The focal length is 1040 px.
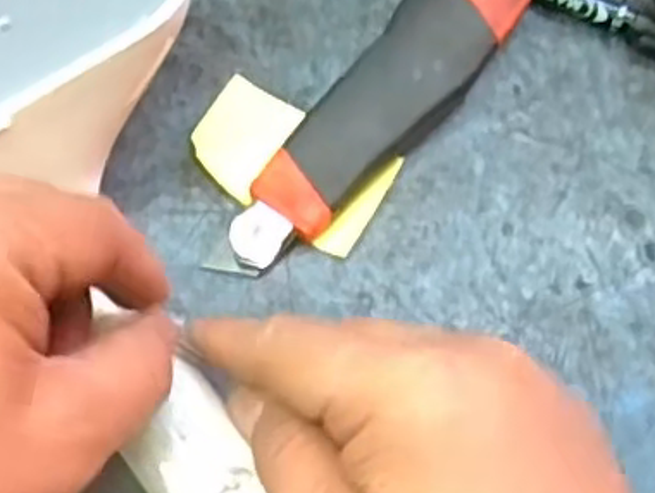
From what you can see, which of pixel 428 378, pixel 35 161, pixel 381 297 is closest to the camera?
pixel 428 378

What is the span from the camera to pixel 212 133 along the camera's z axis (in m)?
0.362

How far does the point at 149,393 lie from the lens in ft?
0.866

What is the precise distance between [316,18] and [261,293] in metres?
0.115

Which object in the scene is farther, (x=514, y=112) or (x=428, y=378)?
(x=514, y=112)

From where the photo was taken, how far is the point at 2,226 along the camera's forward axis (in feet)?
0.735

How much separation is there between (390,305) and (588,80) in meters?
0.121

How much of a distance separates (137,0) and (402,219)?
0.119 meters

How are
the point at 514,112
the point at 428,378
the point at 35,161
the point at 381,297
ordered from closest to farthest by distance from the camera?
the point at 428,378 < the point at 35,161 < the point at 381,297 < the point at 514,112

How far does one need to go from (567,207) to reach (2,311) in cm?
22.0

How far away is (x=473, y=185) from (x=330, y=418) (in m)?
0.141

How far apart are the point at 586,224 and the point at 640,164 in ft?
0.111

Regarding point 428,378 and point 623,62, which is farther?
point 623,62

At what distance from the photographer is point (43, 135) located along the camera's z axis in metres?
0.296

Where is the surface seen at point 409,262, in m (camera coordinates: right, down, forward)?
(0.027, 0.006, 0.358)

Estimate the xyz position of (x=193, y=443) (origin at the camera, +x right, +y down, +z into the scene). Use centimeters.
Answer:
(-3.8, 5.6, 29.4)

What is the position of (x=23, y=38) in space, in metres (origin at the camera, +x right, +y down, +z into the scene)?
(-0.090, -0.062, 0.304)

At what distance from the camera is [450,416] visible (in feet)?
0.803

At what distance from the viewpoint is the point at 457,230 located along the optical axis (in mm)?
366

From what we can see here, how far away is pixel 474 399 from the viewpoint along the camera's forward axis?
9.79 inches

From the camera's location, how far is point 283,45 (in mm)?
391

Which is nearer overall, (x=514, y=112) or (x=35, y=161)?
(x=35, y=161)

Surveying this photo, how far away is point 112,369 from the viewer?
0.251 metres
